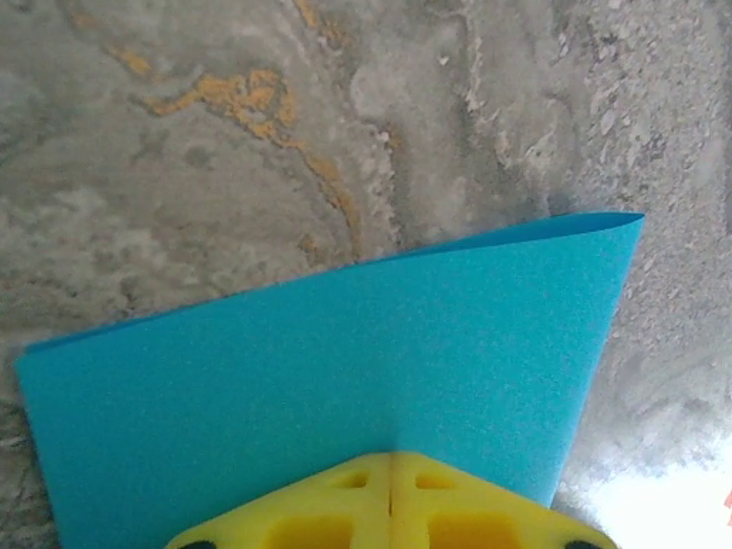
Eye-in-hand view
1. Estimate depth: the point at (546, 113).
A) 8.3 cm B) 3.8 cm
A
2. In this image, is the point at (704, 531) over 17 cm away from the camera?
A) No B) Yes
B
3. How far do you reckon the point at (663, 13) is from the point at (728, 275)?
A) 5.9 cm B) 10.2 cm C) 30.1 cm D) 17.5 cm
B
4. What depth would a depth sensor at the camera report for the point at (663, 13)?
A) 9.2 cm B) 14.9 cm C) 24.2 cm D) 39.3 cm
A
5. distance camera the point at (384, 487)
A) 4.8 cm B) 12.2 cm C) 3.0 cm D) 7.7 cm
D
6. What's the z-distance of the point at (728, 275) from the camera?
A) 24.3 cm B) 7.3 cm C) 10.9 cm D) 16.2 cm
D
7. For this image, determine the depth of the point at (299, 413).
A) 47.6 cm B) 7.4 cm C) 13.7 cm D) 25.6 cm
B
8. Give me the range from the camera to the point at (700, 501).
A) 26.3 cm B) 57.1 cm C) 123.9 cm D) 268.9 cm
A
